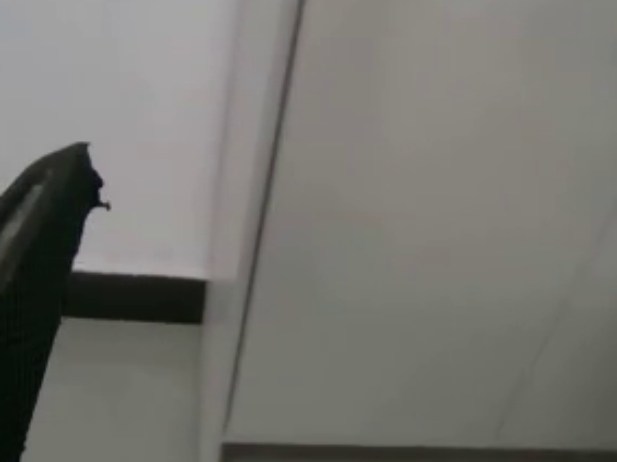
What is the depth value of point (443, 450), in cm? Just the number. 64.3
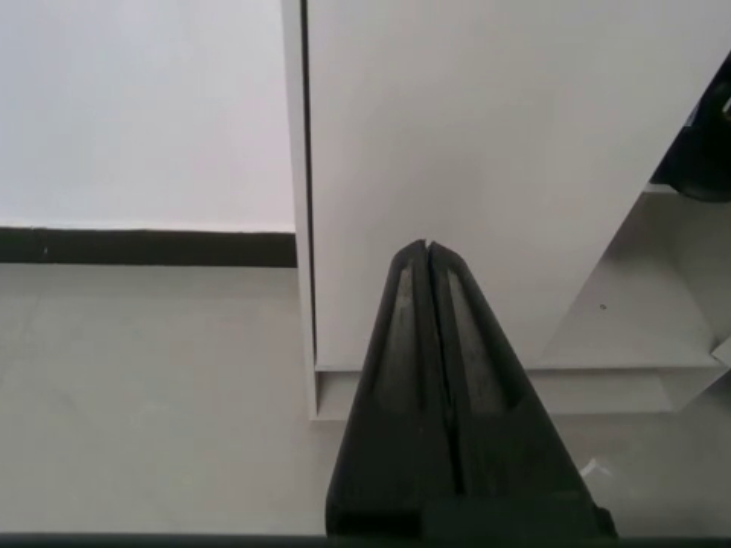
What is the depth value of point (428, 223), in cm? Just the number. 29.9
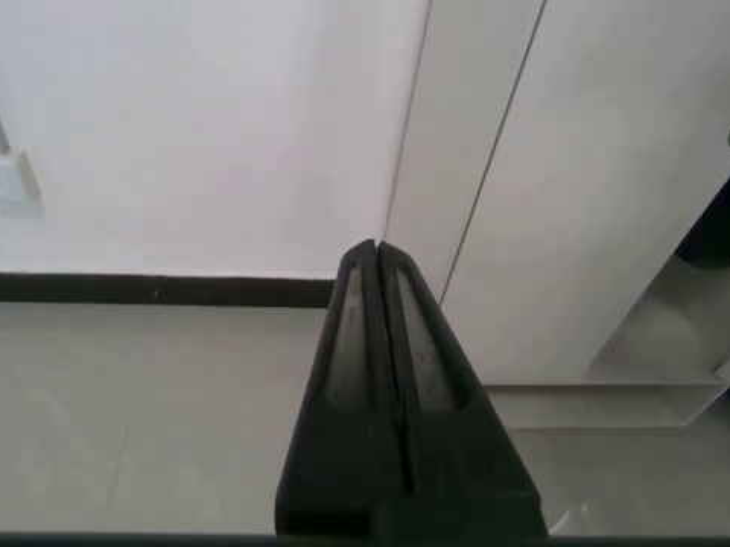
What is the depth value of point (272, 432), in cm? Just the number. 62.6
